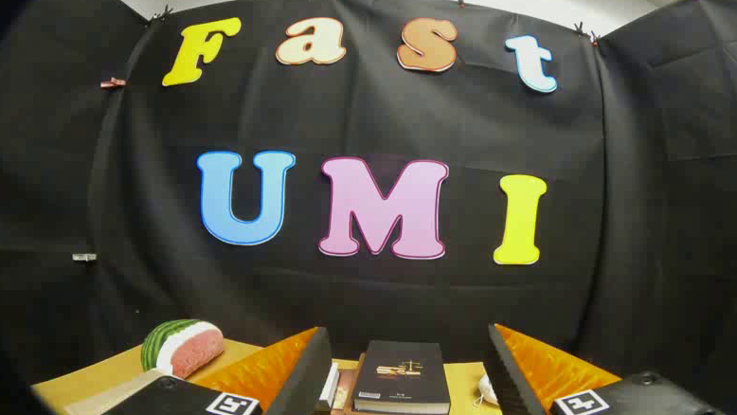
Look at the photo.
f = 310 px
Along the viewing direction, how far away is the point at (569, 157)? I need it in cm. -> 94.2 cm
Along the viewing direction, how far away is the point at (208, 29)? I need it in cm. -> 93.5 cm
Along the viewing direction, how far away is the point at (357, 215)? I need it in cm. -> 91.2 cm
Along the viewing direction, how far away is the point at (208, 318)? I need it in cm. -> 89.5 cm
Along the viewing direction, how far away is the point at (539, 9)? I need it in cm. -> 99.9 cm
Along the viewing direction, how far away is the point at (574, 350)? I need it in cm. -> 92.2 cm
